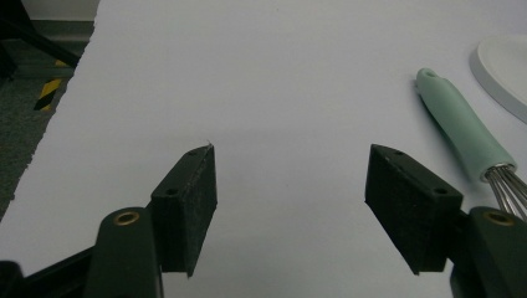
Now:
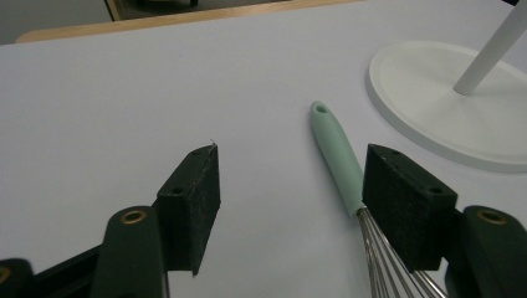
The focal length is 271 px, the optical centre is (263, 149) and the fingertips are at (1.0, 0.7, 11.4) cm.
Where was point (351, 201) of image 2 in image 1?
[478, 161]
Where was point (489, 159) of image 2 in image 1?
out of view
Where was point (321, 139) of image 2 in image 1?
[431, 102]
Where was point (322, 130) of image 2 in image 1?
[434, 92]
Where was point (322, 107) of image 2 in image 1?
[431, 73]
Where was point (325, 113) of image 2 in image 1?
[435, 77]
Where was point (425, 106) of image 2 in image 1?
out of view
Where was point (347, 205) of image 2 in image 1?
[469, 167]
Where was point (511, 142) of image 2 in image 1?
out of view
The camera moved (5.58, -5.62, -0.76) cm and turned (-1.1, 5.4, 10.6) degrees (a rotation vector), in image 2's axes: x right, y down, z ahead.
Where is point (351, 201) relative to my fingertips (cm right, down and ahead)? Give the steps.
In image 1: (478, 161)
Lens distortion: small
With the camera's turn undone = (478, 161) rotated by (1.1, -5.4, -10.6) degrees = (438, 120)
Shift in x = 438 − 351 = 87 px
Pixels from centre = 438 − 263 = 175 px
Depth = (focal length × move right − pixels from centre × move ahead) ÷ shift = (271 × 5.58 − 175 × (-0.76)) ÷ 87 = (1512.18 − (-133)) ÷ 87 = 1645.18 ÷ 87 = 18.9 cm
Right of the camera = (x − centre x) × depth ÷ focal length = (351 − 263) × 18.9 ÷ 271 = 6.1 cm
Down from the camera = (y − centre y) × depth ÷ focal length = (201 − 149) × 18.9 ÷ 271 = 3.6 cm
From the fingertips = (right, down, depth) − fingertips = (6.1, 3.6, 18.9) − (1.0, 0.7, 11.4) = (5.1, 2.9, 7.5) cm
Is that point where the fingertips would close? no
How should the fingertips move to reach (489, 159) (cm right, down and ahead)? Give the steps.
In image 1: out of view, so can't triangulate
Estimated depth ≈ 23.8 cm
Right of the camera ≈ 20.1 cm
Down from the camera ≈ 0.9 cm
From the fingertips = (right, down, depth) − fingertips = (20.1, 0.9, 23.8) − (1.0, 0.7, 11.4) = (19.1, 0.2, 12.4) cm
Is that point where the fingertips would close? no
